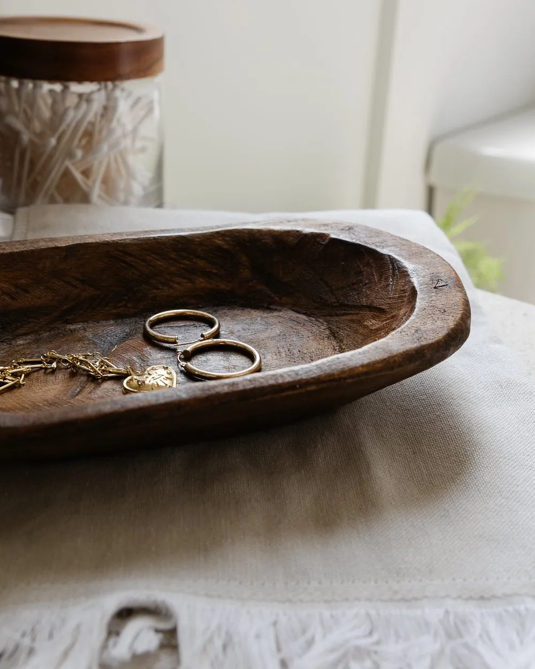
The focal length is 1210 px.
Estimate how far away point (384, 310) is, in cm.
44.2
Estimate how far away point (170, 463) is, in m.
0.391
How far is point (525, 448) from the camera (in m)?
0.407
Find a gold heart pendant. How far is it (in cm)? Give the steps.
Pixel: (151, 380)
Edges: (122, 385), (176, 374)
Size in the image = √((176 - 122)² + (385 - 374)²) = 55 px
Actual size ≈ 1.9 cm
Depth = focal length × actual size / size in the image = 1210 × 1.9 / 55 = 41.8 cm
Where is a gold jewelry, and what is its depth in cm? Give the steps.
Pixel: (221, 344)
Edges: (178, 359), (261, 358)
Size in the image = √((261 - 178)² + (359 - 358)²) = 83 px
Actual size ≈ 3.0 cm
Depth = focal length × actual size / size in the image = 1210 × 3.0 / 83 = 43.7 cm
